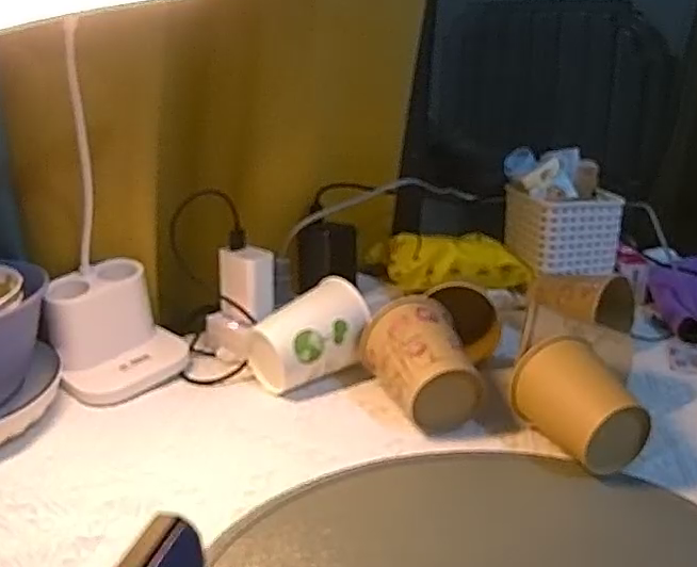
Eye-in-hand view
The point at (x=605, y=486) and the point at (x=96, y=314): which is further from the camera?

the point at (x=96, y=314)

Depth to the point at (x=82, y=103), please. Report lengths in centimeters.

46.3 cm

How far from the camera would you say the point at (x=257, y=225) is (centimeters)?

56.9 cm

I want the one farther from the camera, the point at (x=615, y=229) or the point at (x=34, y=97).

the point at (x=615, y=229)

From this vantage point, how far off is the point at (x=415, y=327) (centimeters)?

46.2 cm

